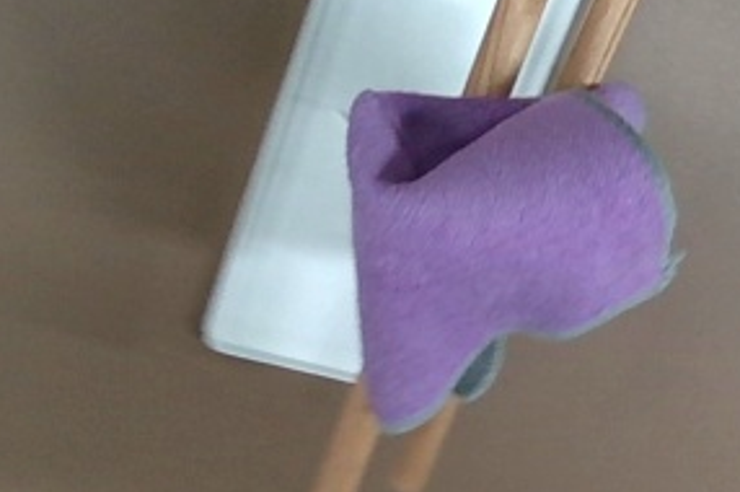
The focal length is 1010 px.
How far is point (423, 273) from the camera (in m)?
0.293
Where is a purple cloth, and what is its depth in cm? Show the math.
Position in the image: (518, 216)
Edges: (358, 263), (667, 241)
Size in the image = √((667 − 358)² + (263 − 241)²) = 310 px
Physical size ≈ 9.6 cm
Depth = focal length × physical size / size in the image = 1010 × 9.6 / 310 = 31.3 cm
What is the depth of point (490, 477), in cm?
55.9
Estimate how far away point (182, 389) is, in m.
0.476
